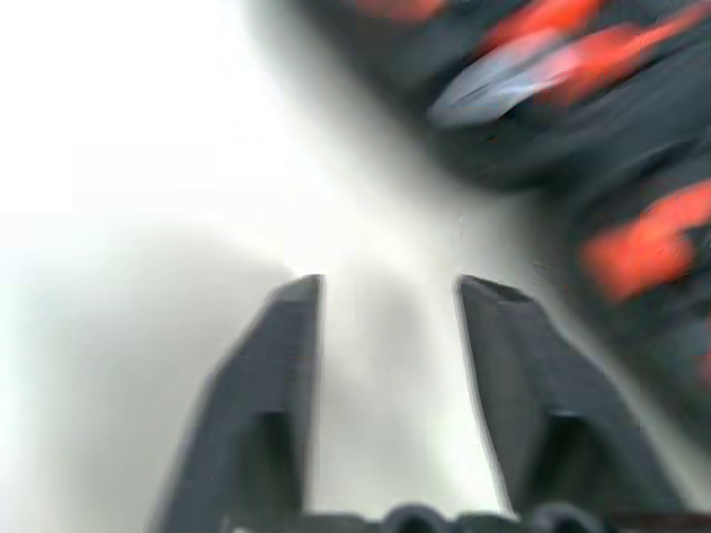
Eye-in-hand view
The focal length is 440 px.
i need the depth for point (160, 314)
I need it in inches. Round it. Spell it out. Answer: Four inches
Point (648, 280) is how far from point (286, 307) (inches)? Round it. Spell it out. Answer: Four inches
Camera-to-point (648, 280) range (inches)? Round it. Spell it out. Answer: Five inches
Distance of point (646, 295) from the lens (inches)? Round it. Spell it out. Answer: Five inches
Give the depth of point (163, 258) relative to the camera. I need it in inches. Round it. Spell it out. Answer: Four inches
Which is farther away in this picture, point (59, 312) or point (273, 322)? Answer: Point (59, 312)
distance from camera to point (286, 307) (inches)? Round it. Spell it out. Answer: Three inches
